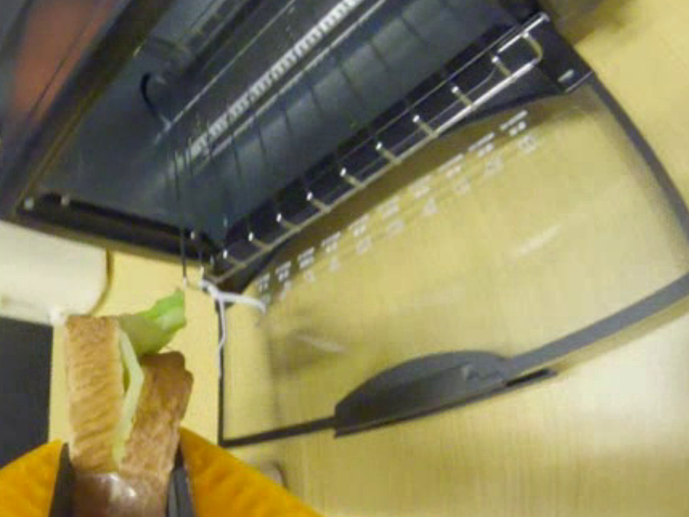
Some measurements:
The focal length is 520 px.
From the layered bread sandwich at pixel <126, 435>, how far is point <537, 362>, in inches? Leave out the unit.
7.2

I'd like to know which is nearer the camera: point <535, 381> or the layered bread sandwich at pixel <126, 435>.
layered bread sandwich at pixel <126, 435>

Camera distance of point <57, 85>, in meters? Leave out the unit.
0.186

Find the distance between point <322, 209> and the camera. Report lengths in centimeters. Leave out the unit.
29.6

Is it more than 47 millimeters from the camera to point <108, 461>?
yep

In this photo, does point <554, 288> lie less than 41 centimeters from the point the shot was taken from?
yep

